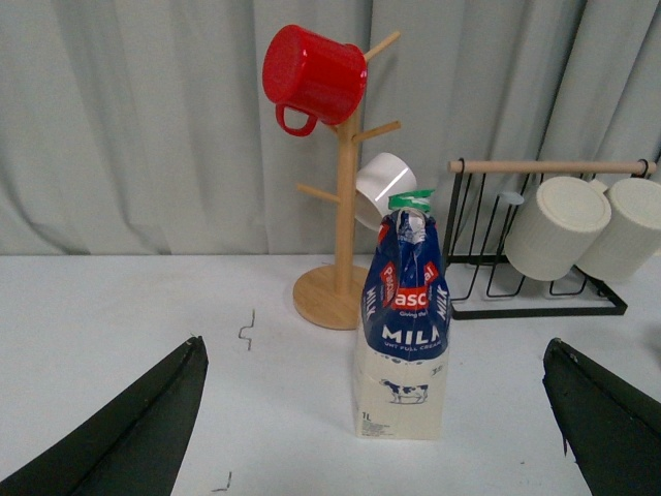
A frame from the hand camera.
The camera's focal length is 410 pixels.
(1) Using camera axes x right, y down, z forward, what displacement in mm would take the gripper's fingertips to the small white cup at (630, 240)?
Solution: [302, -36, 322]
